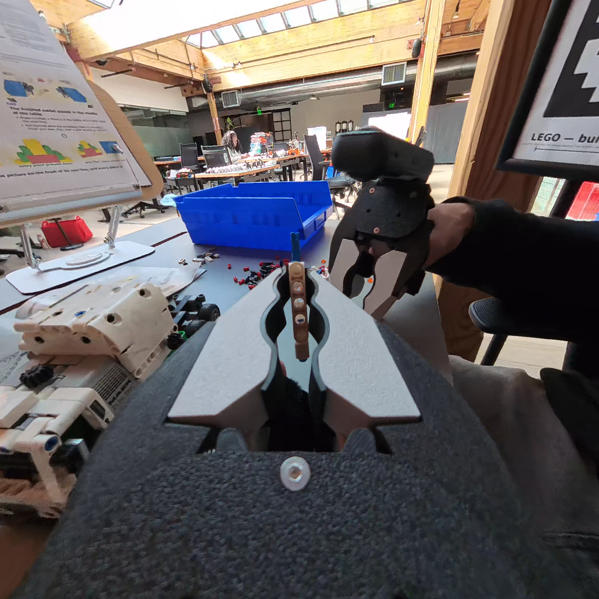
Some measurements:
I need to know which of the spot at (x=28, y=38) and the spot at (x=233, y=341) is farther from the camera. The spot at (x=28, y=38)
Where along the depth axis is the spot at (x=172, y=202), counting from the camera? 112.2 inches
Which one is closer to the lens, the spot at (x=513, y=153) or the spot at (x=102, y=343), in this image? The spot at (x=102, y=343)
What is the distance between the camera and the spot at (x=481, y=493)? 2.0 inches
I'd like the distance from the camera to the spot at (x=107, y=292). 7.2 inches
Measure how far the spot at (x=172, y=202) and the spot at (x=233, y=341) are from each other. 129.8 inches
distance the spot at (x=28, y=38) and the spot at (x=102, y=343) 25.2 inches
